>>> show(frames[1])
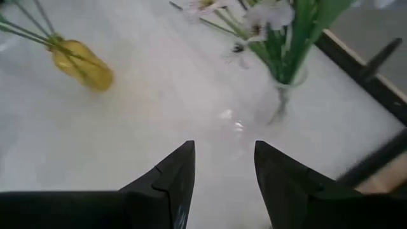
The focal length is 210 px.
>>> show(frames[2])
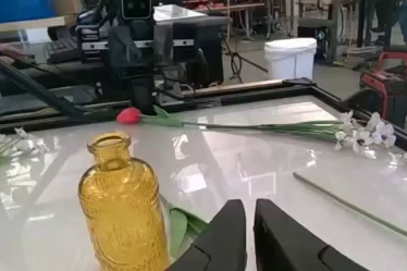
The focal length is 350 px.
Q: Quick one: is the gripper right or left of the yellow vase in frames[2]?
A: Right
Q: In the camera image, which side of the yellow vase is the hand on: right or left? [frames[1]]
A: Right
